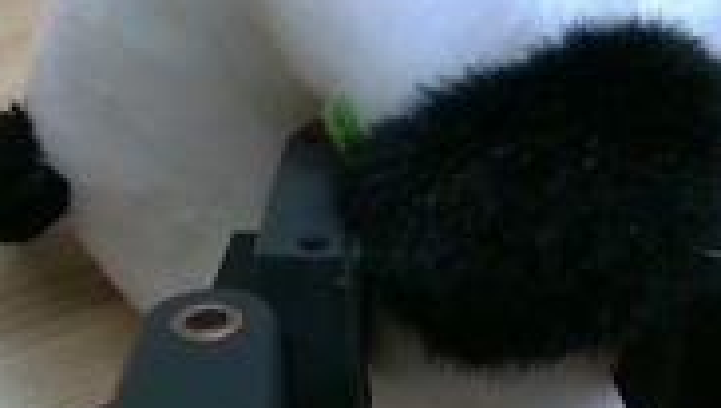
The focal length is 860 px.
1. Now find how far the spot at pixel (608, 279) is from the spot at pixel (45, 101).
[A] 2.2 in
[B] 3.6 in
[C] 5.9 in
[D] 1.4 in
[B] 3.6 in
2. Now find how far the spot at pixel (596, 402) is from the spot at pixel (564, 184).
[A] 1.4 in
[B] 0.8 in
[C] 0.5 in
[A] 1.4 in
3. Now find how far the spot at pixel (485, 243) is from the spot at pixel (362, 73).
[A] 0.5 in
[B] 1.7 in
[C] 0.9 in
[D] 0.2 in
[C] 0.9 in
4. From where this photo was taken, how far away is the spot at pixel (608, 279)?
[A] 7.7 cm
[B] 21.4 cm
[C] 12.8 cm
[A] 7.7 cm
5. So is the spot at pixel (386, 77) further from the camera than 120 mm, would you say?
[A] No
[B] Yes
[A] No
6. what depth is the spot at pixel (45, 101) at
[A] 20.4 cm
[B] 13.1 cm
[B] 13.1 cm
